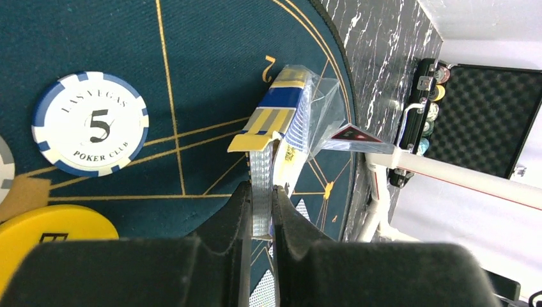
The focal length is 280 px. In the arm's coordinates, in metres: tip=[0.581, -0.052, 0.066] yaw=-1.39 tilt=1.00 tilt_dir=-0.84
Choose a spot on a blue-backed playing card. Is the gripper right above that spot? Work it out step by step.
Blue-backed playing card: at (261, 173)
Where the gripper would land: (217, 171)
Offset right in the image ≈ -0.013 m (measured parallel to the ground, though from here the point appears right of the landing spot)
Offset up in the image ≈ 0.019 m
Image right, in the arm's axes = (cos(yaw), sin(yaw)) = (cos(-1.39), sin(-1.39)) = (0.180, -0.984)
Image up, in the arm's axes = (-sin(yaw), cos(yaw)) = (0.984, 0.180)
Move = offset right × image right + offset up × image up = -0.013 × (0.180, -0.984) + 0.019 × (0.984, 0.180) = (0.016, 0.016) m
New position = tip + move = (0.581, -0.052) + (0.016, 0.016) = (0.597, -0.036) m
Distance to move = √(0.016² + 0.016²) = 0.023 m
Lined up (within 0.02 m)? 0.023 ≥ 0.02, so no
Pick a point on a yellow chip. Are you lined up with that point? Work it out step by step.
Yellow chip: at (48, 233)
Where the gripper would land: (217, 171)
Offset right in the image ≈ -0.086 m
Offset up in the image ≈ 0.012 m (measured parallel to the ground, though from here the point appears below the landing spot)
Image right, in the arm's axes = (cos(yaw), sin(yaw)) = (cos(-1.39), sin(-1.39)) = (0.180, -0.984)
Image up, in the arm's axes = (-sin(yaw), cos(yaw)) = (0.984, 0.180)
Move = offset right × image right + offset up × image up = -0.086 × (0.180, -0.984) + 0.012 × (0.984, 0.180) = (-0.004, 0.087) m
New position = tip + move = (0.581, -0.052) + (-0.004, 0.087) = (0.577, 0.035) m
Distance to move = √((-0.004)² + 0.087²) = 0.087 m
Lined up (within 0.02 m)? 0.087 ≥ 0.02, so no
